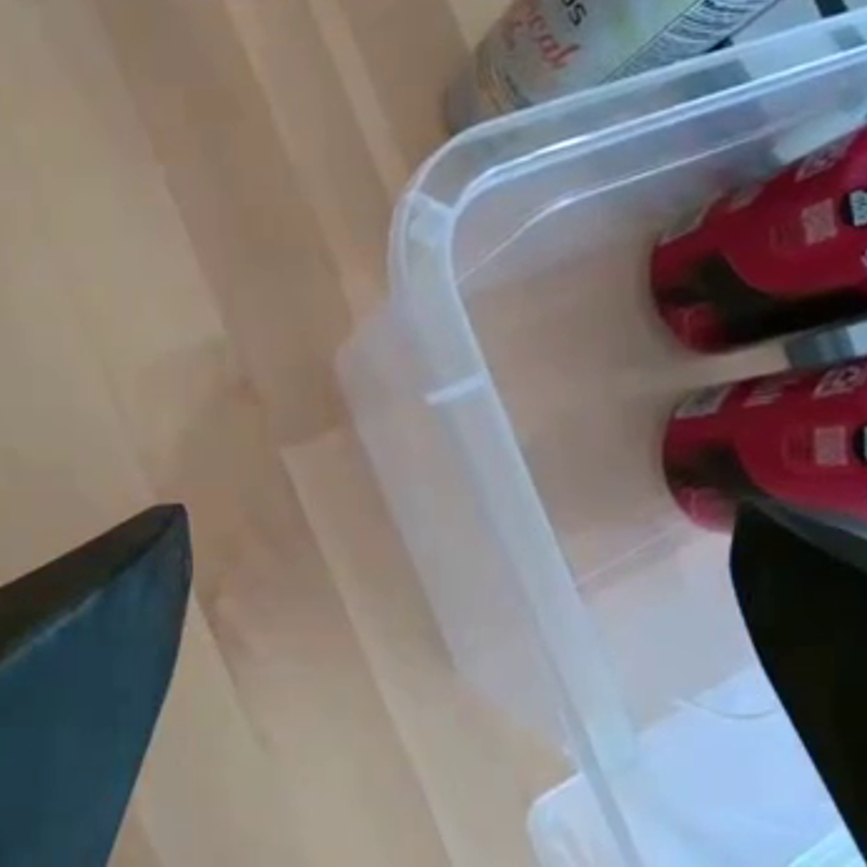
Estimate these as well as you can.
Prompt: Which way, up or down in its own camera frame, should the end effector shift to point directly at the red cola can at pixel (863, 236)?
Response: Shift up, then it points at the red cola can at pixel (863, 236).

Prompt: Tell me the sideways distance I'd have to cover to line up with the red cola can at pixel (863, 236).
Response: From here, 0.139 metres to the right.

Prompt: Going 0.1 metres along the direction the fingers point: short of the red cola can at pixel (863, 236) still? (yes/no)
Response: Yes.

